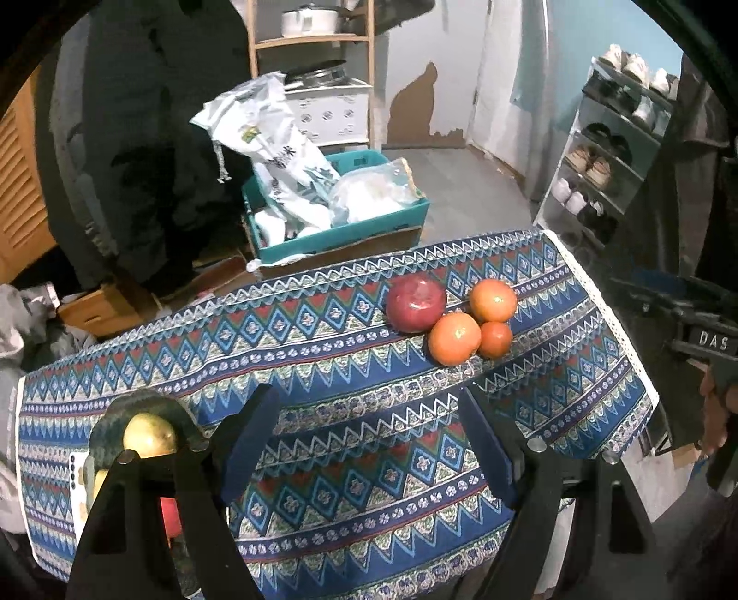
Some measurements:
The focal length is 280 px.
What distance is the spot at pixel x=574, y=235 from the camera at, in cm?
About 94.5 cm.
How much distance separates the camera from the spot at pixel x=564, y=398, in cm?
About 30.0 cm.
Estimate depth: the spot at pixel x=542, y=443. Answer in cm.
About 7.0 cm.
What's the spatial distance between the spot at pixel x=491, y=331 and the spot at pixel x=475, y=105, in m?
About 1.758 m.
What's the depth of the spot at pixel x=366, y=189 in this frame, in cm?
About 52.3 cm.
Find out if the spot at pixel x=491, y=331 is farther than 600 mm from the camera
No.
